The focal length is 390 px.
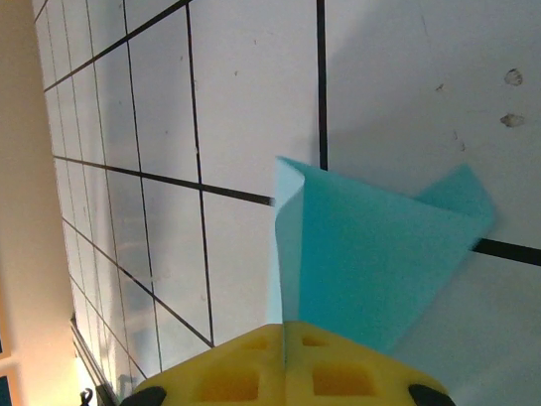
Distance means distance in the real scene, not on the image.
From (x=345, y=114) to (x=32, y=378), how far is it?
2.704ft

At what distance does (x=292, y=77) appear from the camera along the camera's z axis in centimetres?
14.9

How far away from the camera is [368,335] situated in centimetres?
13.7

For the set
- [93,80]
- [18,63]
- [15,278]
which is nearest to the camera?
[93,80]

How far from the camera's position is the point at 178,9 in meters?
0.21

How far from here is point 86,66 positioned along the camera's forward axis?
38.6 centimetres

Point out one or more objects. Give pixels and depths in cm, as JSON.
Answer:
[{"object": "paper", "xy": [374, 255], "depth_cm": 12.9}]

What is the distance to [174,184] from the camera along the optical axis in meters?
0.25

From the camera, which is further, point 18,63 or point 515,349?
point 18,63

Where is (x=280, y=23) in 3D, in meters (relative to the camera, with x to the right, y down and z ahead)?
(0.004, -0.069, 0.149)

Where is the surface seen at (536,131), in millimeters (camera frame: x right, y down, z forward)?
(60, -16, 87)

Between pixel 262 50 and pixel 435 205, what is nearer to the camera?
pixel 435 205

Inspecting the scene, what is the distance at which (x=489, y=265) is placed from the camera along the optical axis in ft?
0.33

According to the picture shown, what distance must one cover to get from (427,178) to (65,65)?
0.48m

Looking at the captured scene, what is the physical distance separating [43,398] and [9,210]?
0.36m

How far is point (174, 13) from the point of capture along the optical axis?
0.22 metres

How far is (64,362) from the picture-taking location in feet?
2.45

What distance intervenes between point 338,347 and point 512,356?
2.15 inches
